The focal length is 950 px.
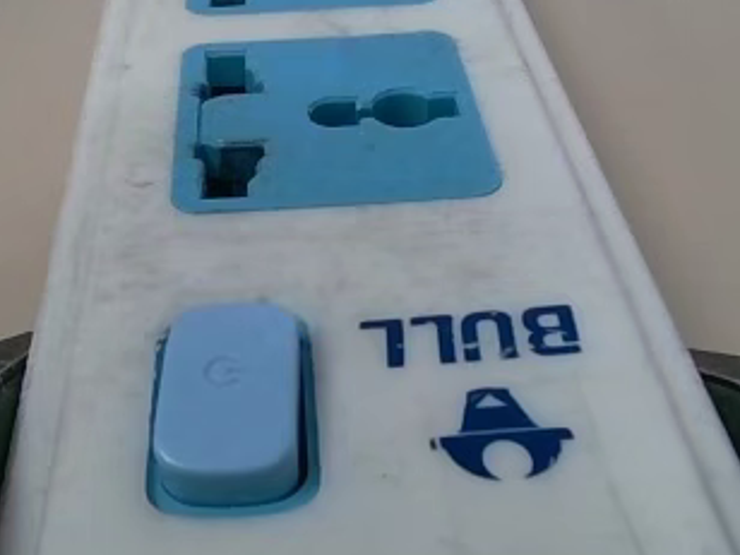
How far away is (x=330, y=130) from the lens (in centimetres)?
9.6

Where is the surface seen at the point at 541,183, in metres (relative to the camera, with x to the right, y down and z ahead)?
(0.016, -0.009, 0.091)

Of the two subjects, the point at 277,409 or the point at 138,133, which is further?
the point at 138,133

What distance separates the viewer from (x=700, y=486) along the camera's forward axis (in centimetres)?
6.8

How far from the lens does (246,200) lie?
3.40 inches

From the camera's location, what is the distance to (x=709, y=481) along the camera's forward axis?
0.225ft

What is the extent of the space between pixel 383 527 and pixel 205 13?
0.233 feet

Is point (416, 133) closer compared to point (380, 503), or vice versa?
point (380, 503)

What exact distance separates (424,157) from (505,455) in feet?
0.114

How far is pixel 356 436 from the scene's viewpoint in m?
0.069

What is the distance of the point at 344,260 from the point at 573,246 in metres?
0.020

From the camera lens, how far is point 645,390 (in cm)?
7.3

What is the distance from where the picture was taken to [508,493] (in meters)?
0.067

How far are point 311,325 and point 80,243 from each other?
0.023m

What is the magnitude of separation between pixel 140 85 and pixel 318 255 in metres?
0.034

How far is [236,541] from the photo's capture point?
0.063m

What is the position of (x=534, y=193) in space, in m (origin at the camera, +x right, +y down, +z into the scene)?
(0.015, -0.008, 0.090)

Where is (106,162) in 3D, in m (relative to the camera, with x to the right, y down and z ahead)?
(-0.025, -0.011, 0.090)

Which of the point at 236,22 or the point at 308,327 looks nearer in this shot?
the point at 308,327

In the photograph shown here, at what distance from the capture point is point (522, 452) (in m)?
0.069
